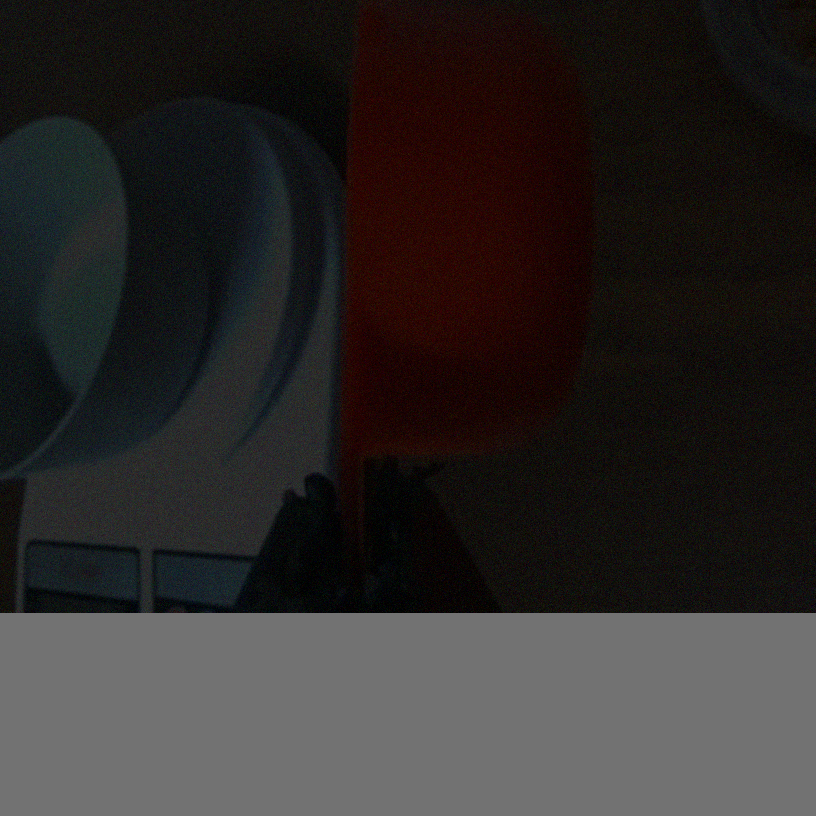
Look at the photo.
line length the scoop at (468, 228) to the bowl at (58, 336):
12 inches
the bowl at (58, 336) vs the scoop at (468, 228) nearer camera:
The scoop
